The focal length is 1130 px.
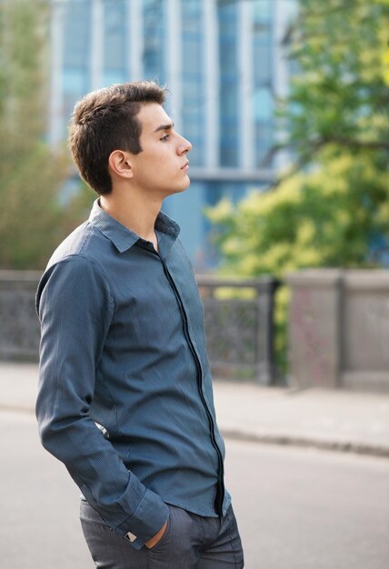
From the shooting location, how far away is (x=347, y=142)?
22.6 metres

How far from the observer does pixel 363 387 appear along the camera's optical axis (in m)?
12.6

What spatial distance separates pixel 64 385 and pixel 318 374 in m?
10.4

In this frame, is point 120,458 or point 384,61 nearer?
point 120,458

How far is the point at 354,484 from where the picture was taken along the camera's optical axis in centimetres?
809

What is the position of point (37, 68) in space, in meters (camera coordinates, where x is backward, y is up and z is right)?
(-27.86, 5.31, -3.85)

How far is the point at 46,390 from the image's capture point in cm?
260

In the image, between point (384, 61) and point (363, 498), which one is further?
point (384, 61)

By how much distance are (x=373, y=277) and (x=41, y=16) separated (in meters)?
19.6

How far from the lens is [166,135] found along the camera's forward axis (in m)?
2.77

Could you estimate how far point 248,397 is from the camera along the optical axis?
1245 cm

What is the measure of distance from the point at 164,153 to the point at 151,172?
0.06 meters

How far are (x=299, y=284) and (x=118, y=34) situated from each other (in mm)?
48671

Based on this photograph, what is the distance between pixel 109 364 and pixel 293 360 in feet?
34.1

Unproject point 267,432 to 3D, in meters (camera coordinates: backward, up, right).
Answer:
(-10.07, -1.31, 0.65)

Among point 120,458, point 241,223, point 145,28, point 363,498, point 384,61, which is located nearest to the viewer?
point 120,458

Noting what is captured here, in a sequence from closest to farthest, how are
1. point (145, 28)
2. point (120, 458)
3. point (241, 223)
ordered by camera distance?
1. point (120, 458)
2. point (241, 223)
3. point (145, 28)

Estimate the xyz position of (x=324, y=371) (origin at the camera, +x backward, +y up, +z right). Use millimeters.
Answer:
(-12797, -980, 1473)

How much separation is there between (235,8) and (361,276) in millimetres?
49870

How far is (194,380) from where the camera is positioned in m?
2.74

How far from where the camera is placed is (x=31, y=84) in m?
26.8

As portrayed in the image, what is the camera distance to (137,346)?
2645mm
